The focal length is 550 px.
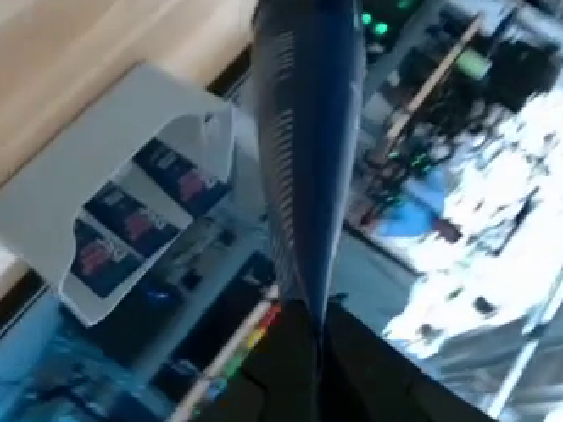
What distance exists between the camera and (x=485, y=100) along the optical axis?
413.0 cm

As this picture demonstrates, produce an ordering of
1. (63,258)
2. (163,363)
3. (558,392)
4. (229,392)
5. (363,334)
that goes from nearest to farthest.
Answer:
(229,392), (363,334), (63,258), (163,363), (558,392)

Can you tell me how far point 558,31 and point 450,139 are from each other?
3.736 ft

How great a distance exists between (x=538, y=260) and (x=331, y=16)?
4.460 metres

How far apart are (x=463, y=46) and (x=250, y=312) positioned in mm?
2549

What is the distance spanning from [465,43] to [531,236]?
1.507m

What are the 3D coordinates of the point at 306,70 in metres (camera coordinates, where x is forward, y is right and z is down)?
(0.127, 0.005, -0.032)

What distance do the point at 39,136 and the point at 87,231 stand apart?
7.5 cm

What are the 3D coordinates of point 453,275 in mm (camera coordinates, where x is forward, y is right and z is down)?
(4139, 1285, 486)

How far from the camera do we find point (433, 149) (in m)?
4.109

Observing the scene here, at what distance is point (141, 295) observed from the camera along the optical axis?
9.846 feet

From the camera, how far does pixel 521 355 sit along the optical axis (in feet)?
13.304

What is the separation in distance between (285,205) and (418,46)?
4278 millimetres

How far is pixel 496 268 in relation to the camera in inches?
163.05

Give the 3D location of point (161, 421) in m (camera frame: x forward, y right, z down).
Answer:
(2.871, -0.639, 1.123)

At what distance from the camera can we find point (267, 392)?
68 mm

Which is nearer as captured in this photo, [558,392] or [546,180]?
[558,392]

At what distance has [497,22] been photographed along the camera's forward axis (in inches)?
162.93

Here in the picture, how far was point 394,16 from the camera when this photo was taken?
13.184 ft

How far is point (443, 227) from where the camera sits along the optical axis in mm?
4124

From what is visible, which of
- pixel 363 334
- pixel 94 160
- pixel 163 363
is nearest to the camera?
pixel 363 334

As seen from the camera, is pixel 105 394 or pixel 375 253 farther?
pixel 375 253
